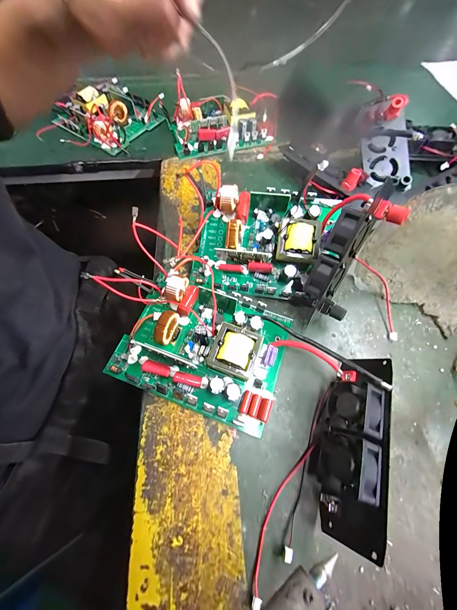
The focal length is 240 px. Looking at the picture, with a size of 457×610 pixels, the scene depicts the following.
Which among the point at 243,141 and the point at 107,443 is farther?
the point at 243,141

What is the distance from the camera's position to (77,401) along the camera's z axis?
317 mm

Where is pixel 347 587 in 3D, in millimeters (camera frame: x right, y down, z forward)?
(91, 215, 184)

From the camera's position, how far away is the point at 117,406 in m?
0.337

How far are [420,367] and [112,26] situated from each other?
39.3 cm

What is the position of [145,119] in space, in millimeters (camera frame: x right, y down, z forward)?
(-150, -334, 438)

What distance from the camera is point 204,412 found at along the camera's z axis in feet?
0.775

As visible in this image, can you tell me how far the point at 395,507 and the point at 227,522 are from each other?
142mm

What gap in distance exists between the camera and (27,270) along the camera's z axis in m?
0.286

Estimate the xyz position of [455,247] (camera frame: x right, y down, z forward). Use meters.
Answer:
(0.219, -0.055, 0.233)

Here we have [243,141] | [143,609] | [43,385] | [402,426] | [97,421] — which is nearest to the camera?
[143,609]

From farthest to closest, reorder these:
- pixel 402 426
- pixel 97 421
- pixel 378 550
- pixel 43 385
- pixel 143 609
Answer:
pixel 97 421
pixel 43 385
pixel 402 426
pixel 143 609
pixel 378 550

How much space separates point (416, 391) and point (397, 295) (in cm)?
10.6

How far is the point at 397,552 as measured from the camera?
19.2cm

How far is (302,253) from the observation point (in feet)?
0.854

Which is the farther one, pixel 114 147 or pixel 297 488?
pixel 114 147

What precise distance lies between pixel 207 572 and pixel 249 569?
0.033 meters

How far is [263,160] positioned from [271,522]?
0.462m

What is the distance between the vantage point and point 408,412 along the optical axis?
9.33 inches

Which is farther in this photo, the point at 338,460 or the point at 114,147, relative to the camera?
the point at 114,147

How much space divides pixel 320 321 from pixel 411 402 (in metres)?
0.116

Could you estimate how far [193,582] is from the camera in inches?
7.30

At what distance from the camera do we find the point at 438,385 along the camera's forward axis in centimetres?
24.7
